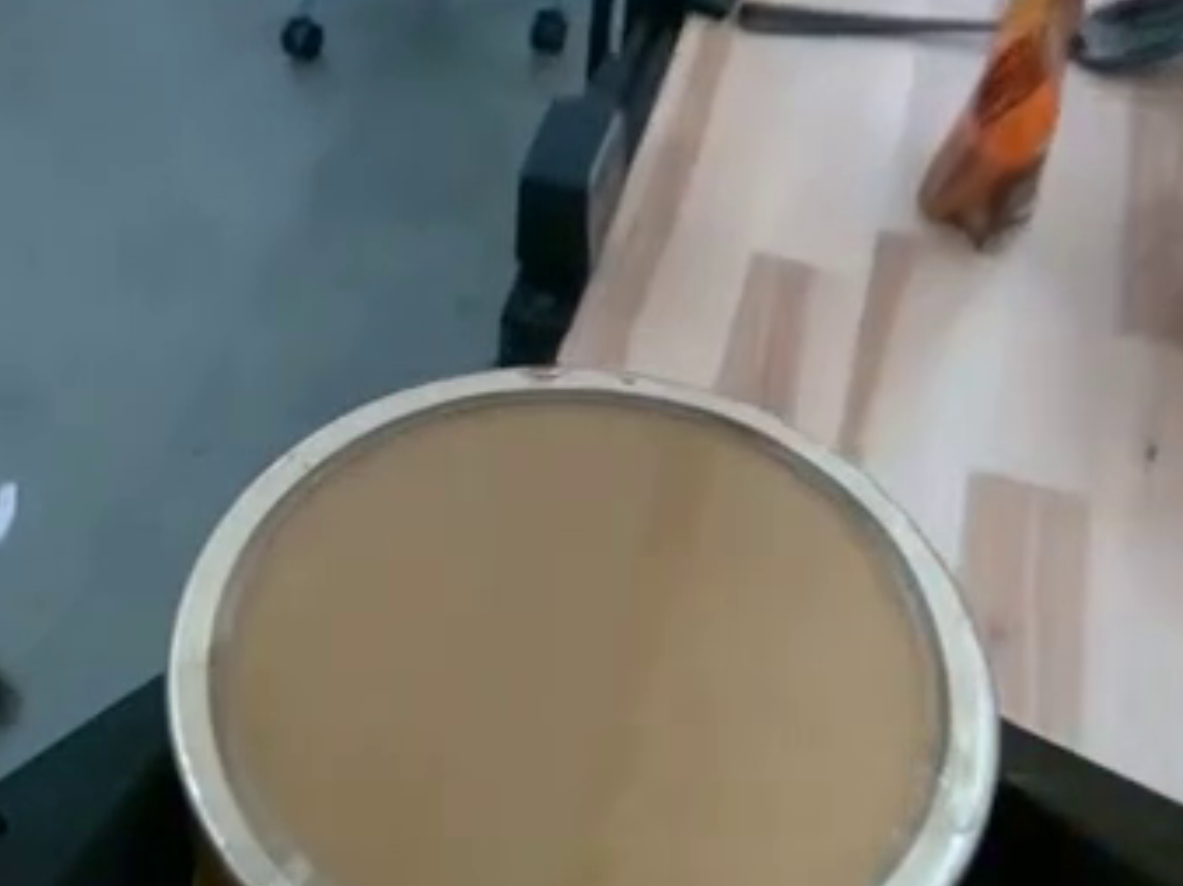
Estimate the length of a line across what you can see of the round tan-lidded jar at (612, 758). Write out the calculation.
Physical size ~ 5.6 cm
Opposite edges: (180, 758), (995, 758)
Size in the image = 995 - 180 = 815 px
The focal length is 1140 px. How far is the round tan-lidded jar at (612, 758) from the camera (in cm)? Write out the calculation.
Distance from the camera = focal length * physical size / size in the image = 1140 * 5.6 / 815 = 7.8 cm
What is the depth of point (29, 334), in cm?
152.8
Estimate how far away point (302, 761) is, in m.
0.079
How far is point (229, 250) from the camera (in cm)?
160.1
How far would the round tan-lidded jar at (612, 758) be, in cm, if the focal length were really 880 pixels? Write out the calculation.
Distance from the camera = focal length * physical size / size in the image = 880 * 5.6 / 815 = 6.0 cm
